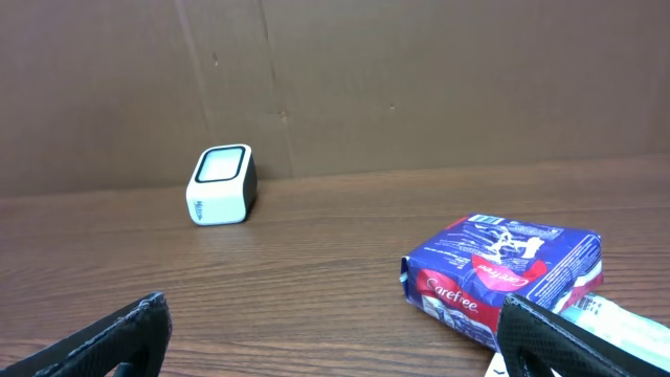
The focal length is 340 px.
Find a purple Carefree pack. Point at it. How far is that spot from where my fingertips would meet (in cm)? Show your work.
Where the fingertips would meet: at (331, 311), depth: about 9.5 cm
Purple Carefree pack: at (504, 274), depth: about 26.1 cm
Ahead = object depth - fingertip depth = 26.1 - 9.5 = 16.6 cm
Right of the fingertips: about 13.3 cm
Down from the fingertips: about 3.3 cm
Total distance = sqrt(ahead^2 + right^2 + down^2) = sqrt(16.6^2 + 13.3^2 + 3.3^2) = 21.5 cm
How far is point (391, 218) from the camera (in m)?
0.486
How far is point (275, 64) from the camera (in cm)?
58.4
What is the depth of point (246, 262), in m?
0.431
